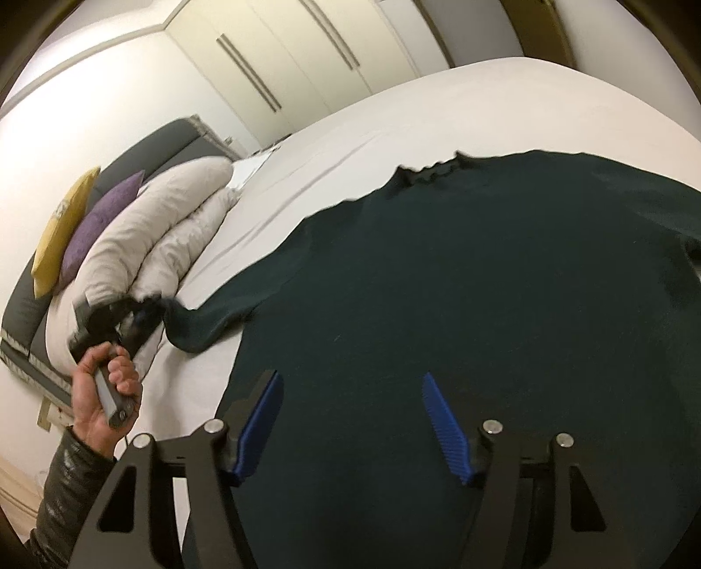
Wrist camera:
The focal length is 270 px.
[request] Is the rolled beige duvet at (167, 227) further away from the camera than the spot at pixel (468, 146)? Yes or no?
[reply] yes
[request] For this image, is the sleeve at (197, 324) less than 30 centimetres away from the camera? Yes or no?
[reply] no
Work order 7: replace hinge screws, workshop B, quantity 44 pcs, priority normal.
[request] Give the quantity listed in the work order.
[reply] 44 pcs
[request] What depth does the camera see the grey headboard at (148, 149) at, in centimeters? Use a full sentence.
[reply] The camera's distance to the grey headboard at (148, 149) comes out to 111.9 centimetres.
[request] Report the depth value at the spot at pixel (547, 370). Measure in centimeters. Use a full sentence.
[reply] Measured from the camera, the spot at pixel (547, 370) is 11.9 centimetres away.
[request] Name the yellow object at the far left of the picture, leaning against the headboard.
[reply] It is a yellow cushion.
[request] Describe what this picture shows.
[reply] A dark long-sleeved garment is spread out on a white-covered bed, with a gripper's blue-tipped fingers in front and a hand holding a dark device at the left.
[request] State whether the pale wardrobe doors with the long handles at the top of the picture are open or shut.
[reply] The wardrobe doors are shut.
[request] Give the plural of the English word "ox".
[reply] Oxen
